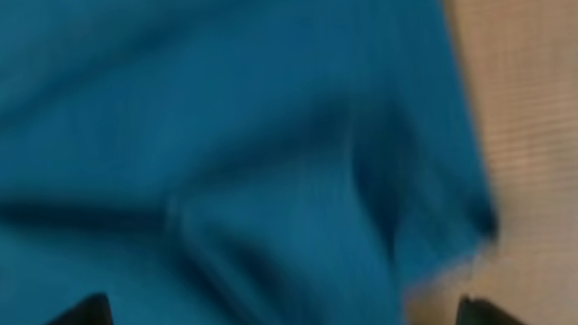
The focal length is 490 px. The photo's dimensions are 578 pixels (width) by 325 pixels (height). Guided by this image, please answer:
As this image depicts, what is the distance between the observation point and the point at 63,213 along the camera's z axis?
26.4 cm

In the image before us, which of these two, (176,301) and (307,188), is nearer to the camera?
(307,188)

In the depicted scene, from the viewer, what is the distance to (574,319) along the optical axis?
0.692 feet

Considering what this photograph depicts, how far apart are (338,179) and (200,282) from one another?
0.304 feet

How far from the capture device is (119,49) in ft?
0.76

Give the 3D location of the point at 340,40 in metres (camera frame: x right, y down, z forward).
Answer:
(0.022, -0.052, 0.205)

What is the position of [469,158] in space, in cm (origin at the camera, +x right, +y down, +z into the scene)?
(7.7, -0.2, 20.4)

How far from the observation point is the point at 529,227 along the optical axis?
0.675ft

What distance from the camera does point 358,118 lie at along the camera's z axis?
212mm

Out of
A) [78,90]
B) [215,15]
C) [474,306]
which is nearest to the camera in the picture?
[474,306]

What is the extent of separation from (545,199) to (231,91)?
144 mm

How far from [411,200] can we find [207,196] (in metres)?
0.10

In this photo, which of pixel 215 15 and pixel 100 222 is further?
pixel 100 222

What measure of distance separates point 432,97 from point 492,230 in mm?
64

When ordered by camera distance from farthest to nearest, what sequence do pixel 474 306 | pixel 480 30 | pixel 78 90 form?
pixel 78 90
pixel 480 30
pixel 474 306

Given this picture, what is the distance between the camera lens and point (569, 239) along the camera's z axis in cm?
20.3

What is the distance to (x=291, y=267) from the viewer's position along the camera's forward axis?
0.24 m

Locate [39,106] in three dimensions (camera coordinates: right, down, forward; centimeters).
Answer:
(-13.0, -2.9, 25.1)

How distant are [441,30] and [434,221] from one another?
0.271 feet

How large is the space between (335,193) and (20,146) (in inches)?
6.77

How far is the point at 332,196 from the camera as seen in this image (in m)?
0.22

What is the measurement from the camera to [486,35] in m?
0.19

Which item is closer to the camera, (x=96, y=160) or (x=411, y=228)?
(x=411, y=228)
